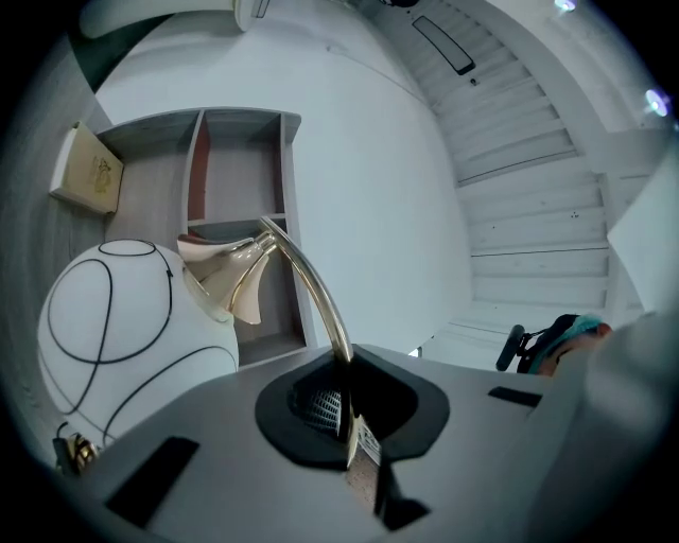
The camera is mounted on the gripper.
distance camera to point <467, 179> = 1179 mm.
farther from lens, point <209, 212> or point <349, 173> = Point <349, 173>.
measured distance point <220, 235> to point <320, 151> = 480 mm.
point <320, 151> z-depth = 538 mm.
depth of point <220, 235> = 349 mm.
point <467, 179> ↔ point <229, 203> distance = 1844 mm.
